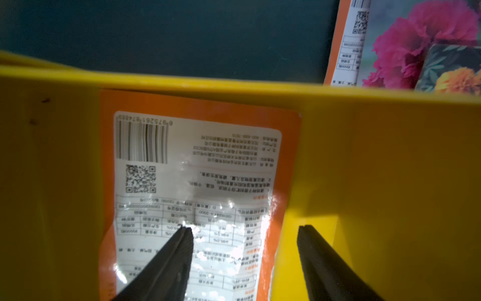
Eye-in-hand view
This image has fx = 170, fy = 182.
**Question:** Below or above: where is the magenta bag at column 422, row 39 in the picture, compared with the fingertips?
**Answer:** Above.

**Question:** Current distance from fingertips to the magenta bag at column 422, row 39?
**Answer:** 199 millimeters.

